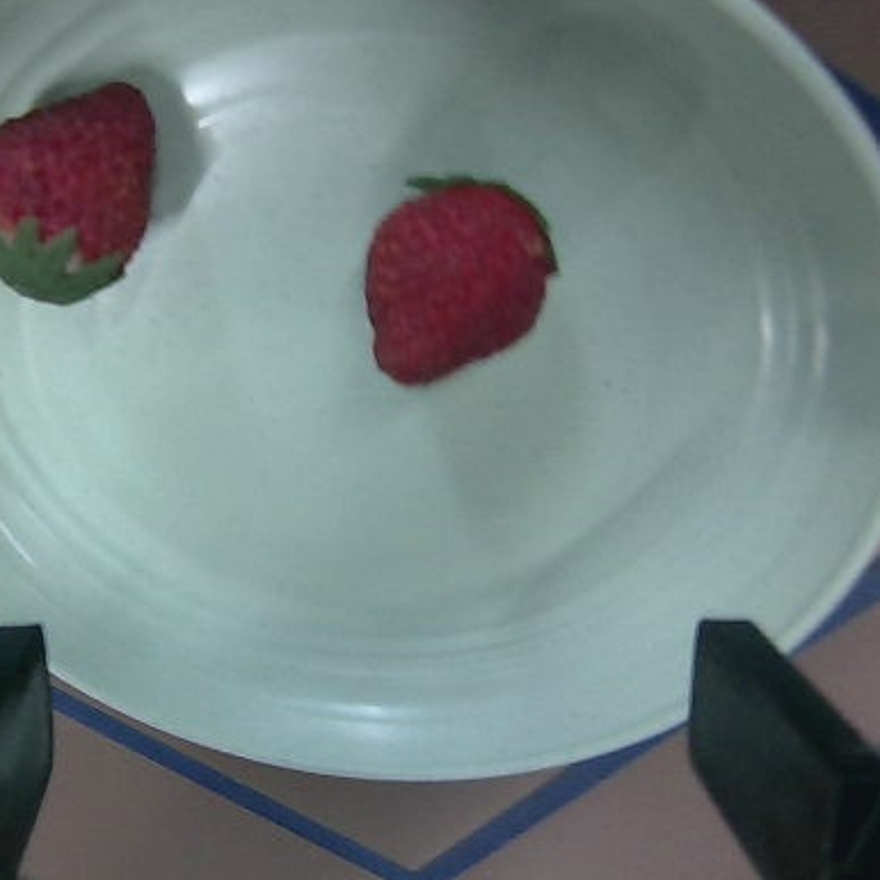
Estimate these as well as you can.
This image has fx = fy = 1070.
**If only the left half of the picture were kept, would the strawberry near (60, 179) be cropped out?**
no

**If only the right half of the picture were kept, would the strawberry near (60, 179) be cropped out?**
yes

